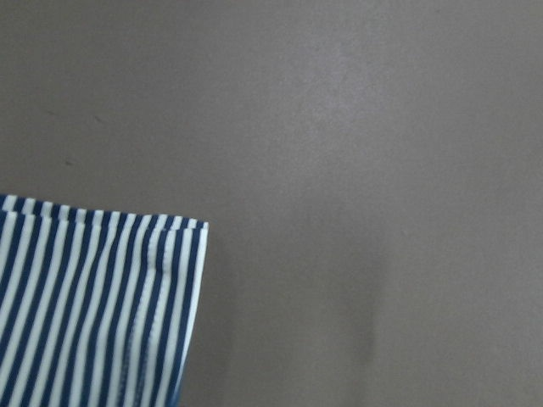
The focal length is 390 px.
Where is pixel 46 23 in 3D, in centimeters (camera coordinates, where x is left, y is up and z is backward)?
(9.4, 7.5, -16.3)

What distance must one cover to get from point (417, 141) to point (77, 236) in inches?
6.56

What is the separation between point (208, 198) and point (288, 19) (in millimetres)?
99

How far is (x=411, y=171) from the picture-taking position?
0.659 feet

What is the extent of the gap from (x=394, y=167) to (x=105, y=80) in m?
0.14

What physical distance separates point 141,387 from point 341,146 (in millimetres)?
136

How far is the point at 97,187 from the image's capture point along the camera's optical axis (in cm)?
16.0

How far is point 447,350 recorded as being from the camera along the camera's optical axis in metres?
0.19

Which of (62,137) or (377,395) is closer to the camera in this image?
(62,137)

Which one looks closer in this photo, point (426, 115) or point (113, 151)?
point (113, 151)

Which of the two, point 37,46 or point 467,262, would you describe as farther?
point 467,262

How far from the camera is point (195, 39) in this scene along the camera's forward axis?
0.18 m

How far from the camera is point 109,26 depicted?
170 millimetres

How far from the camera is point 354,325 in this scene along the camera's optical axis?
0.598 feet

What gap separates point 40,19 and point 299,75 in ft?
0.38

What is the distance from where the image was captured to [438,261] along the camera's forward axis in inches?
7.81

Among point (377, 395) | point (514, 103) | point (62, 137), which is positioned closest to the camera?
point (62, 137)

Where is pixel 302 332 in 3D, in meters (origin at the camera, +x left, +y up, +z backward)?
(-0.013, -0.058, -0.175)

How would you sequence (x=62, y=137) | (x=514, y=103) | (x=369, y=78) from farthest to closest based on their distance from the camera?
(x=514, y=103) > (x=369, y=78) > (x=62, y=137)

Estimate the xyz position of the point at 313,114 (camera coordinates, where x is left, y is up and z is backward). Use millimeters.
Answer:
(-20, 42, -191)

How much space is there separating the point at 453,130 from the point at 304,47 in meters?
0.09

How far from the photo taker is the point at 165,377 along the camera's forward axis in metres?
0.15

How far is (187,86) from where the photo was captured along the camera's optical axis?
0.576 ft
